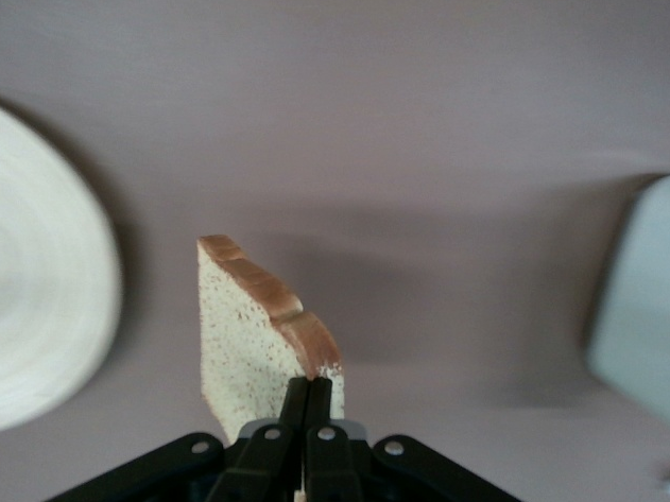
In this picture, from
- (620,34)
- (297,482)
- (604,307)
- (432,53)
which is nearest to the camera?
(297,482)

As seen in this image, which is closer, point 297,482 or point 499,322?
point 297,482

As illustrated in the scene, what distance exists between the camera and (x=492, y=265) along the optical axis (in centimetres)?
43.6

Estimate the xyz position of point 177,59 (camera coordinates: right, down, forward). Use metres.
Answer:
(-0.128, -0.156, 0.334)

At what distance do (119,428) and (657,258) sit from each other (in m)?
0.564

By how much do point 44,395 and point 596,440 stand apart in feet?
2.110

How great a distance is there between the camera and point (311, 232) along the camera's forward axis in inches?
15.45

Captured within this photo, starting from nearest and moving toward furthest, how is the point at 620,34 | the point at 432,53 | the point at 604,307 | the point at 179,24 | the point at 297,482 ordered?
the point at 297,482 → the point at 179,24 → the point at 432,53 → the point at 620,34 → the point at 604,307

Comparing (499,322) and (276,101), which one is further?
(499,322)

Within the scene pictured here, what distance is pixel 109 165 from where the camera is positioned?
0.348 meters

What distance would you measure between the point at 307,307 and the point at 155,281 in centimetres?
14.5

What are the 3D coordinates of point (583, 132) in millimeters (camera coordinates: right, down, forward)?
(252, -121, 411)

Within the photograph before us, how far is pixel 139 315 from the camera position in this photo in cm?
38.9

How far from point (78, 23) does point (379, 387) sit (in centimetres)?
43.3

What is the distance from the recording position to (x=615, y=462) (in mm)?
555

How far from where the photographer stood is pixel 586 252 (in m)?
0.452

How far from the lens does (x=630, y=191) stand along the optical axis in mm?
440

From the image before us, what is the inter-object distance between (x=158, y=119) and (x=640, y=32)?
0.458m

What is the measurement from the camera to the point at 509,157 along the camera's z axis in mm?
405

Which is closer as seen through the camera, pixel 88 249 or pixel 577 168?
pixel 88 249

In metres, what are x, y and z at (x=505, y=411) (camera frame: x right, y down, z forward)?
(0.209, 0.196, 0.496)

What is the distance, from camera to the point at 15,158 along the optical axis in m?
0.309

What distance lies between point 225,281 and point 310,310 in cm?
23.3
